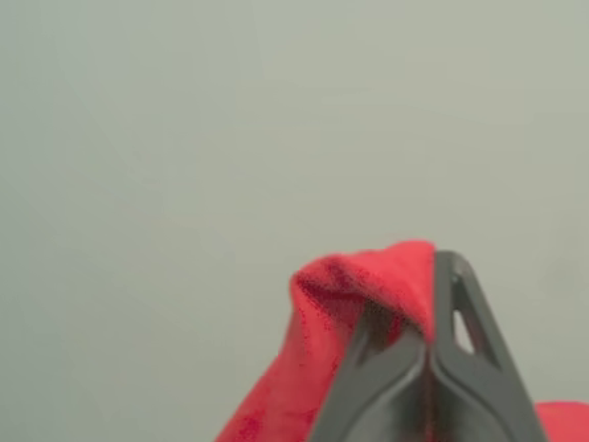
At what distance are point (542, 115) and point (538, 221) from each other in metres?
0.099

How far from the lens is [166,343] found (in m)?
0.705

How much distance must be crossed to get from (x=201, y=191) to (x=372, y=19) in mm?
230

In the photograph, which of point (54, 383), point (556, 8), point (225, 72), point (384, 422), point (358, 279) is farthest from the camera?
point (54, 383)

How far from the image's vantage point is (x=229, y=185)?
636mm

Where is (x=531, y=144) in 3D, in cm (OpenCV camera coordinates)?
(21.2, -6.8, 55.8)

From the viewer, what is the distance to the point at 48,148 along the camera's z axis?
668mm

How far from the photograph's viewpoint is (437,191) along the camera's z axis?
59.1 cm

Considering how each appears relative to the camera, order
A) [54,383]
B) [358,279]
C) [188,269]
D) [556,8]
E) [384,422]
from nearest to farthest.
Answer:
[384,422], [358,279], [556,8], [188,269], [54,383]

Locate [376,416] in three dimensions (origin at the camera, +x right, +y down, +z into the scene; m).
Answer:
(0.010, 0.024, 0.078)

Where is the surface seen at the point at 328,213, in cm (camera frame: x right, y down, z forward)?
(3.4, -0.7, 62.2)

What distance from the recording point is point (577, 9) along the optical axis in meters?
0.512

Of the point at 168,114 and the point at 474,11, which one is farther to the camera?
the point at 168,114

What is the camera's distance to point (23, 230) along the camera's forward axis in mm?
704

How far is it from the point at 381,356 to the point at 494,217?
527mm

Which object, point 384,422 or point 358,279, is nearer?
point 384,422

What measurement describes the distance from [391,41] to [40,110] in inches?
13.34

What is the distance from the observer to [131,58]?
2.028 ft

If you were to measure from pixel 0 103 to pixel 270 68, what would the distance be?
0.266 meters

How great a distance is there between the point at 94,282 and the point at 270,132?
247 millimetres

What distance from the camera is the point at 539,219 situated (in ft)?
1.891

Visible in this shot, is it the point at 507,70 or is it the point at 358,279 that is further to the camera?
the point at 507,70

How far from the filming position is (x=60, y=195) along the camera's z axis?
681 mm
